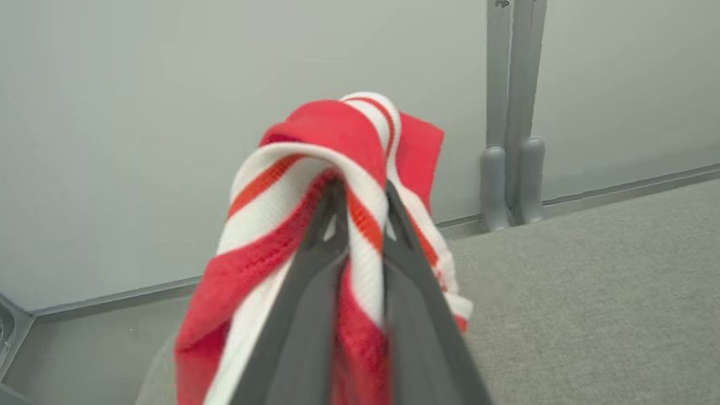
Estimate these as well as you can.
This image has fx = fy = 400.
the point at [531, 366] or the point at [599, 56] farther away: point at [599, 56]
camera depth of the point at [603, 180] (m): 0.677
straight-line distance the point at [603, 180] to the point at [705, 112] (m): 0.171
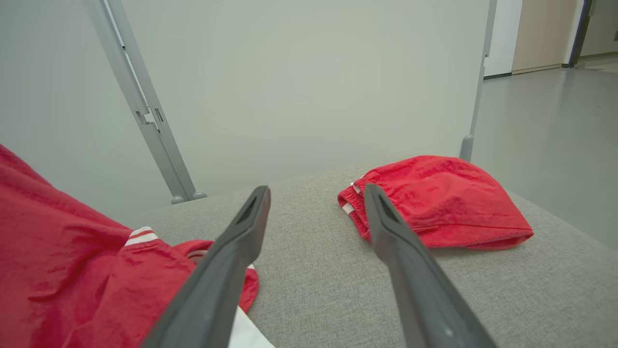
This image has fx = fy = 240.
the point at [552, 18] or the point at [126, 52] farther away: point at [552, 18]
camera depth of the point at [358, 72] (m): 0.667
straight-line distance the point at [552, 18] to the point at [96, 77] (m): 4.617
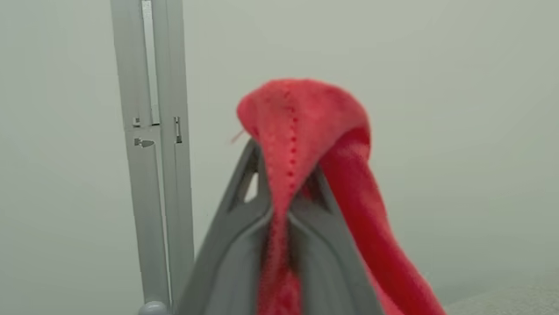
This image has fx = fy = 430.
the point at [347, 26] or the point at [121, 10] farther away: point at [347, 26]
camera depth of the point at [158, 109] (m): 0.512
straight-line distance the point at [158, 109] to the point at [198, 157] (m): 0.081
